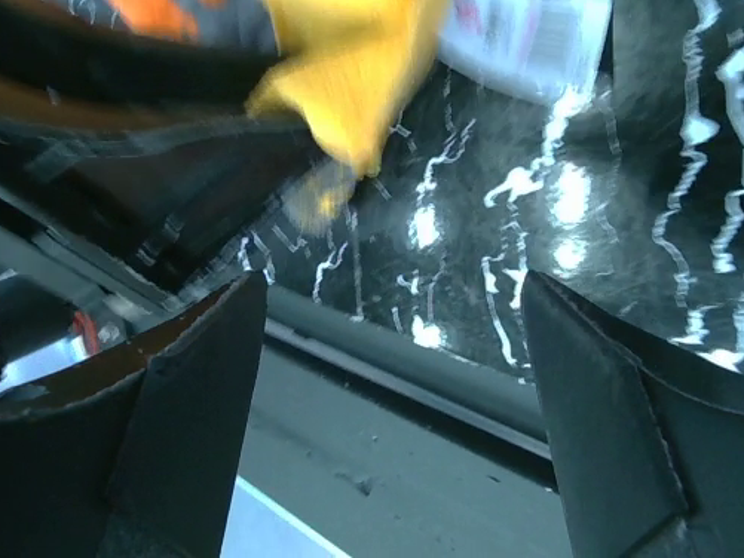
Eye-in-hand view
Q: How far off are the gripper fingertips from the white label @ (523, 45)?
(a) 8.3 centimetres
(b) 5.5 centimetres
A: (a) 8.3 centimetres
